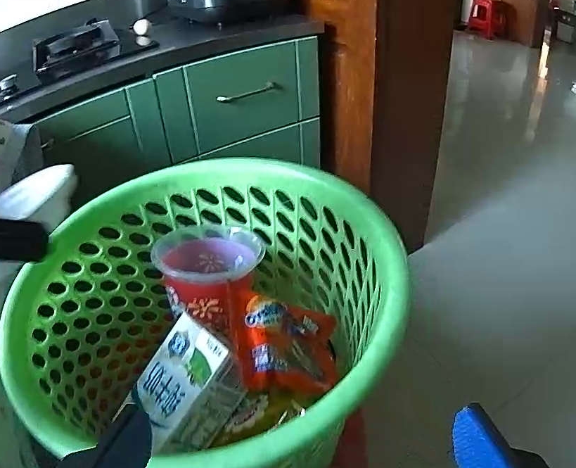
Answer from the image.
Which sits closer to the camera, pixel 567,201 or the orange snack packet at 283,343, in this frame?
orange snack packet at 283,343
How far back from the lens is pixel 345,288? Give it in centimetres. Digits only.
34
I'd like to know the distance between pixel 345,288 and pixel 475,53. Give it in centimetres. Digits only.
398
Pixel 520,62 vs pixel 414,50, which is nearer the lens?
pixel 414,50
